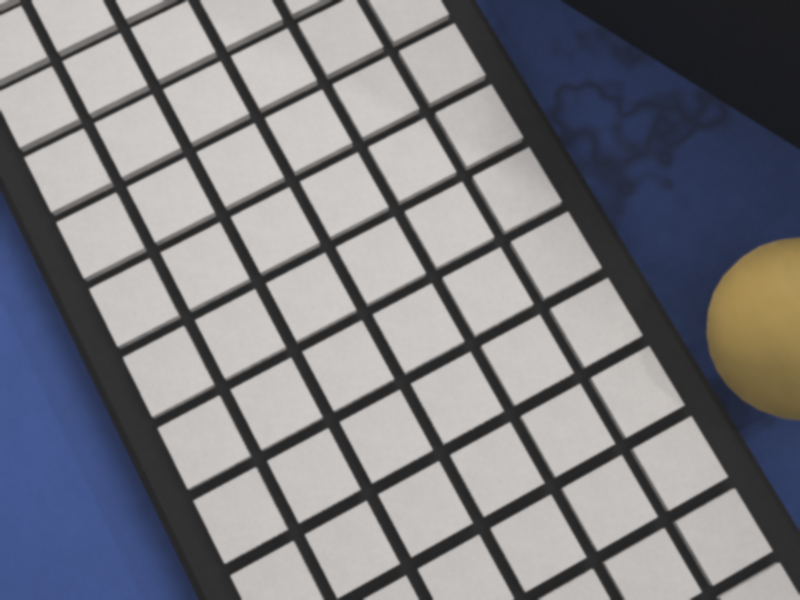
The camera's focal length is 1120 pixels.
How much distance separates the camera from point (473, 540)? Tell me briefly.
Looks like 10.0 inches.

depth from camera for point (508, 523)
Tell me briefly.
Looks like 10.1 inches.

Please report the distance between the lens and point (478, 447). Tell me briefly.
Roughly 10.2 inches.

